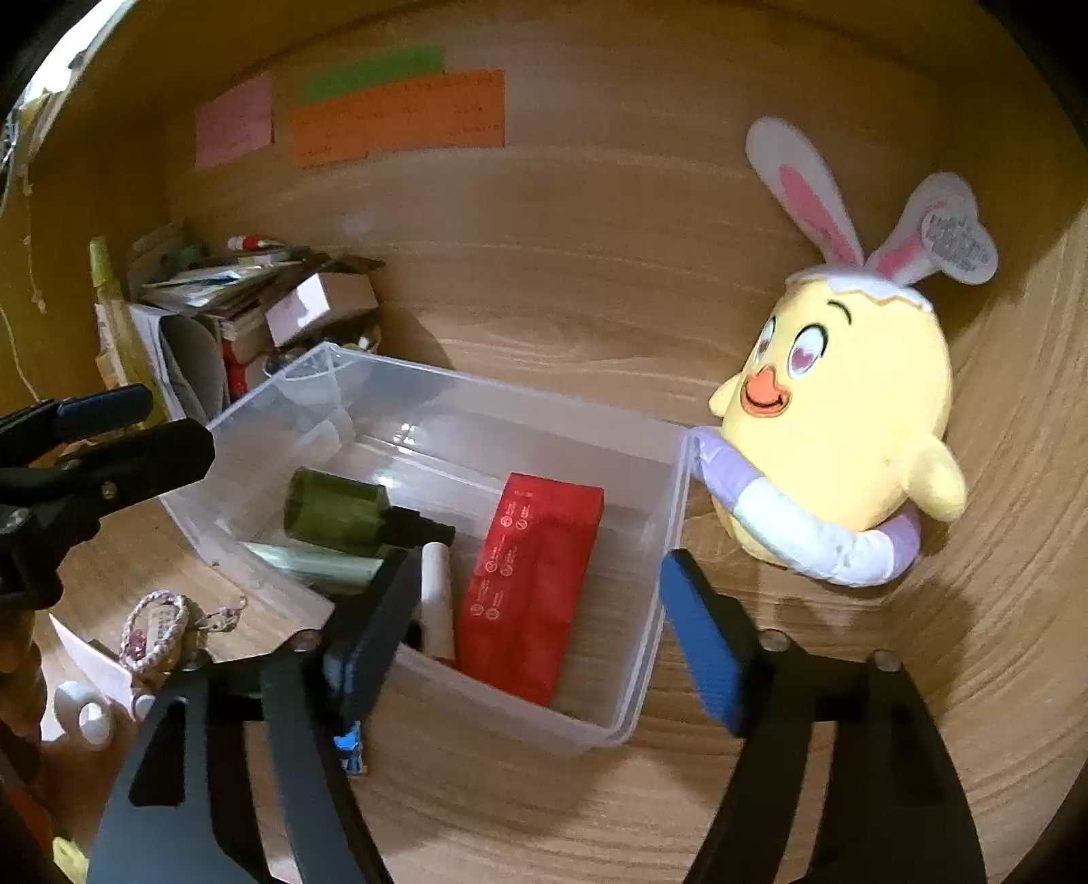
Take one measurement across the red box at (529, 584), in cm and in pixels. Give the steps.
True size ≈ 5.5 cm
Edges: (474, 570), (578, 598)
Apparent size = √((578 - 474)² + (598 - 570)²) = 108 px
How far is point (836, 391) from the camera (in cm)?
15.5
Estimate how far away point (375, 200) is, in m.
0.29
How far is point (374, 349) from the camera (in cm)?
32.6
